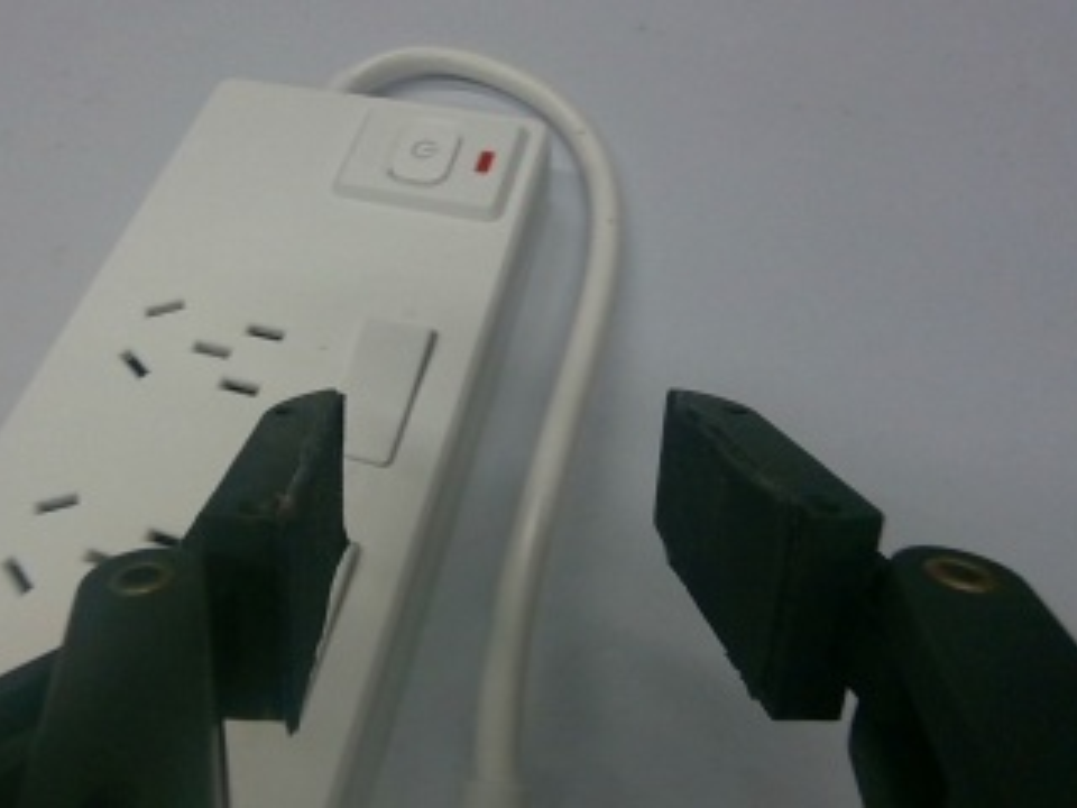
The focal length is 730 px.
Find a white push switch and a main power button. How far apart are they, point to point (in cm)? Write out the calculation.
White push switch: at (385, 361), depth ≈ 14.0 cm
Main power button: at (425, 149), depth ≈ 16.2 cm
Gap in the image plane ≈ 4.9 cm
Depth gap = 16.2 - 14.0 = 2.2 cm
Straight-line distance = √(gap in the image plane² + depth gap²) = √(4.9² + 2.2²) = 5.4 cm
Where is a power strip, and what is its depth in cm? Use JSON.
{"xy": [304, 274], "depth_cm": 15.2}
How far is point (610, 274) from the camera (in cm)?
16.3
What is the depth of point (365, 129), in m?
0.17
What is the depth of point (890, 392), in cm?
15.5
